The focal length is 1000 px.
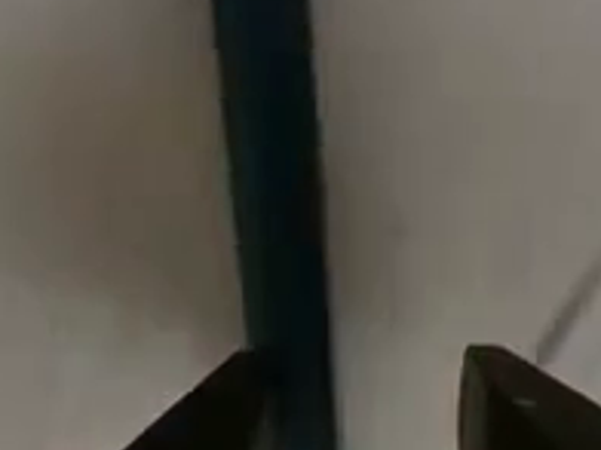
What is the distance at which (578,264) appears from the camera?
0.399ft

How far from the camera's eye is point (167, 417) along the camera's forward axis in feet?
0.27

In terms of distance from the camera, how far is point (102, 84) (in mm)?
106

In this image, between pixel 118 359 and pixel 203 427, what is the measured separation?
0.04 m

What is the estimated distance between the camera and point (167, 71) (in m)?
0.11

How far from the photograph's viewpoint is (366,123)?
0.11 metres

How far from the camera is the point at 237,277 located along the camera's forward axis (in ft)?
0.38

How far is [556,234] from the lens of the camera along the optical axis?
12.0cm

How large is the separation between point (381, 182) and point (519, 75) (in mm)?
19

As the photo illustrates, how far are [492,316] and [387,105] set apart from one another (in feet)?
0.10

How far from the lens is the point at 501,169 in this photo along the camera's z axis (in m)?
0.12

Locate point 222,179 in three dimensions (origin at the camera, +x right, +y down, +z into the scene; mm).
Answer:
(-9, -5, 111)

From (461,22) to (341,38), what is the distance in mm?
13

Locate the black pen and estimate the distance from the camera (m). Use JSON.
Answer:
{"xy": [268, 87], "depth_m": 0.106}

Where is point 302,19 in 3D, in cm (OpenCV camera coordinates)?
(0.0, -2.2, 10.4)
